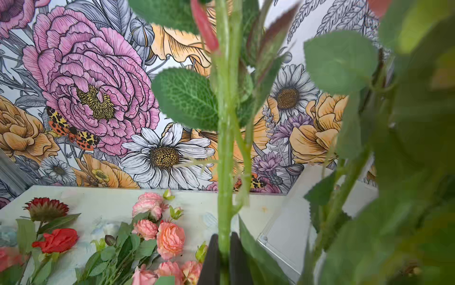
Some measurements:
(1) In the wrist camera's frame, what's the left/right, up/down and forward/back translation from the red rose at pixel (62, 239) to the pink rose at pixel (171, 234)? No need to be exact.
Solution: 284 millimetres to the right, 28 millimetres up, 28 millimetres back.
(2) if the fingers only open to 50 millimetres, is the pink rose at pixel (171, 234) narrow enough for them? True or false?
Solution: False.
